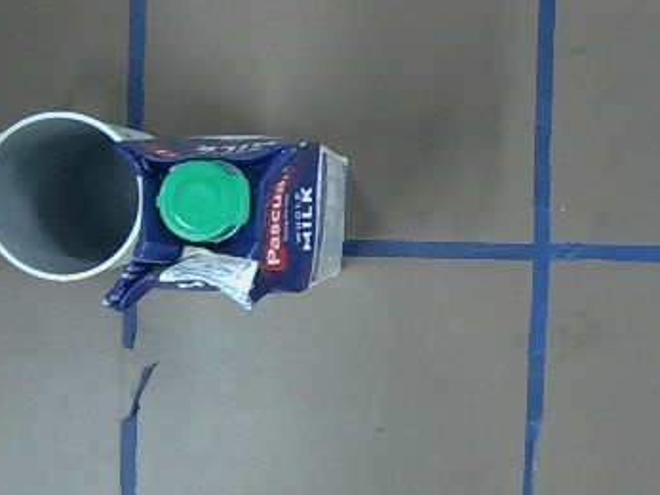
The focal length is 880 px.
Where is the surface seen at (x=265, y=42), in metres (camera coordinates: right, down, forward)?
(-0.038, -0.121, 0.530)

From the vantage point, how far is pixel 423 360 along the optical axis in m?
0.530

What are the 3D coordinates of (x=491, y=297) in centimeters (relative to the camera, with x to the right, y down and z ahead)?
(9.6, 3.0, 52.2)

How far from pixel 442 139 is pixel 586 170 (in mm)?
88

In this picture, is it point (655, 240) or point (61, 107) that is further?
point (61, 107)

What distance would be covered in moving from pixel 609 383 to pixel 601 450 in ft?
0.133

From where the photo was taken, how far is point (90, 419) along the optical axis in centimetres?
55.8

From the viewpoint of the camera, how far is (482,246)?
1.709 feet

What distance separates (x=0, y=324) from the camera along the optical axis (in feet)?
1.842

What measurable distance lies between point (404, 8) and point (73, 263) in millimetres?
235

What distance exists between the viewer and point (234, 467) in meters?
0.549

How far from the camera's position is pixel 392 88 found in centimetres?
52.2

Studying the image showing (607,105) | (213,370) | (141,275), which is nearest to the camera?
(141,275)

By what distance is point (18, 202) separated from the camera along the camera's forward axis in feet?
1.591

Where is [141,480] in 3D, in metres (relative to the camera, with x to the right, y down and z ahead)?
(-0.113, 0.141, 0.557)

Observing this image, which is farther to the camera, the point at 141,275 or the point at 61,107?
the point at 61,107

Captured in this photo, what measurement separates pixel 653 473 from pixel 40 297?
382mm

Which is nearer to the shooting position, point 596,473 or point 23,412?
point 596,473

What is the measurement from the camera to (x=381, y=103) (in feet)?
1.717

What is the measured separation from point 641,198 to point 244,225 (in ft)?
0.888

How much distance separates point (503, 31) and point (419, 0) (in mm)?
53

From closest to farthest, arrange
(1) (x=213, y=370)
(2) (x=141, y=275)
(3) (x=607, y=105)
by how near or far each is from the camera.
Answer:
(2) (x=141, y=275) < (3) (x=607, y=105) < (1) (x=213, y=370)

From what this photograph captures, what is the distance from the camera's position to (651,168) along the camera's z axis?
0.505m
